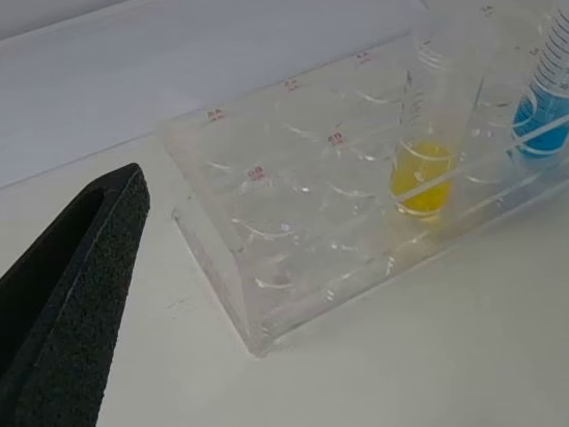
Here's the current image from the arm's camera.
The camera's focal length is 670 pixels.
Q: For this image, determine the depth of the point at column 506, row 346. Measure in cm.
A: about 29.8 centimeters
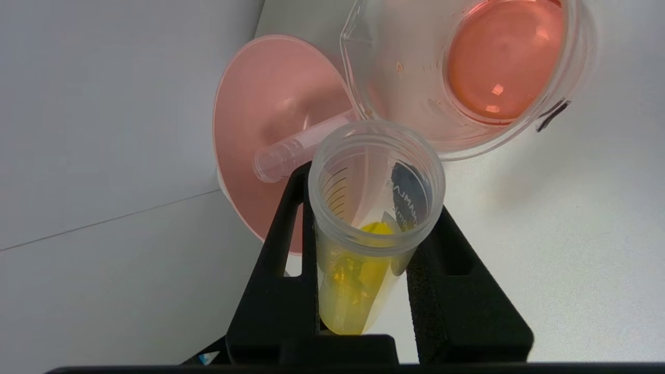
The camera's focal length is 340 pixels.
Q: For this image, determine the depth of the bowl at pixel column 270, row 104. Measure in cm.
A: about 28.0 centimeters
